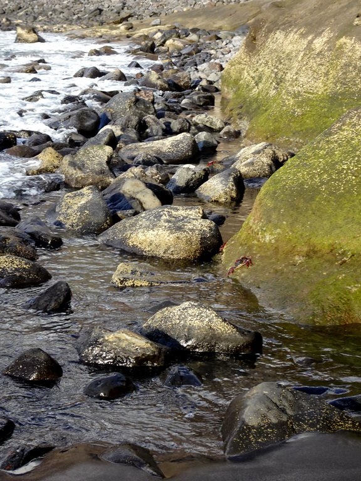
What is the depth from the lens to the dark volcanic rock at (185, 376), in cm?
446.1
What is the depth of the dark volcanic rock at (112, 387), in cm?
432.4
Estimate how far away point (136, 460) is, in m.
3.520
